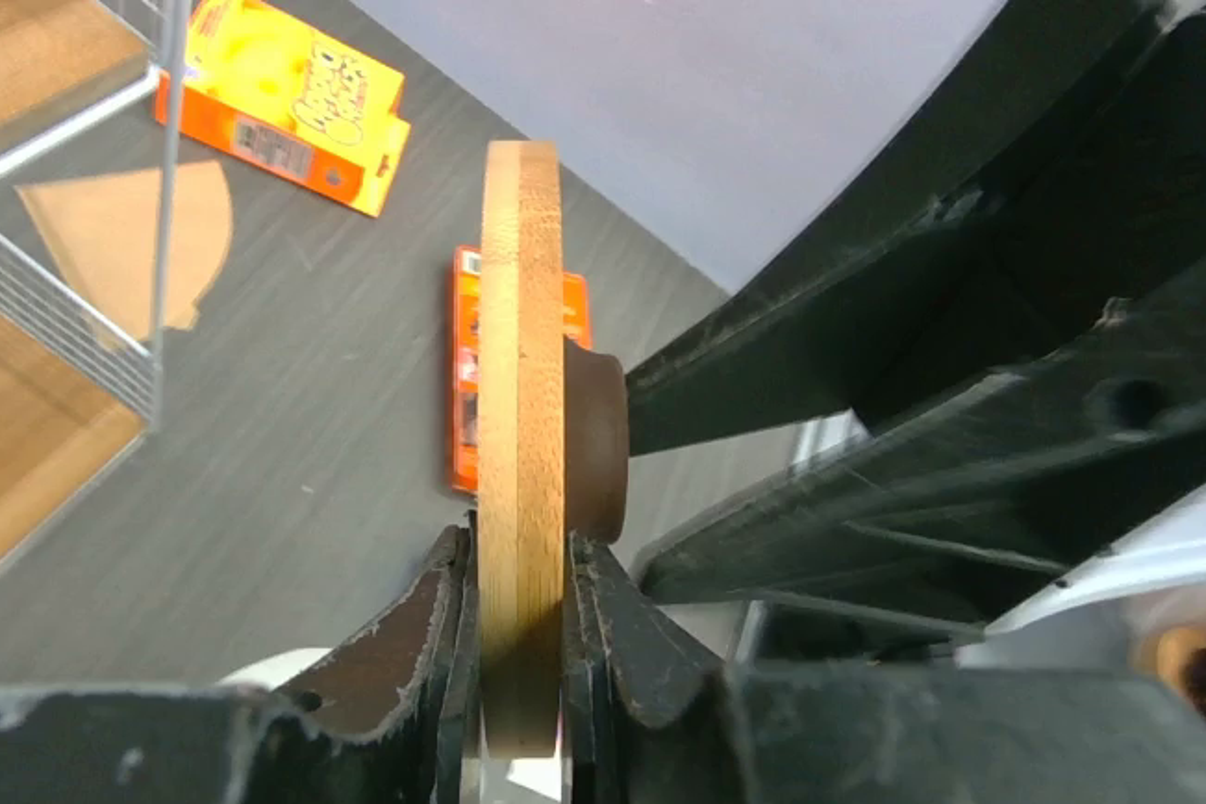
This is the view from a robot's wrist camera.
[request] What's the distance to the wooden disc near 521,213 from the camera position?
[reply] Roughly 11.8 cm.
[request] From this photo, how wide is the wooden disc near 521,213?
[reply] I'd estimate 1.1 cm.
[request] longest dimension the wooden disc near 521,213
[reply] 9.2 cm.
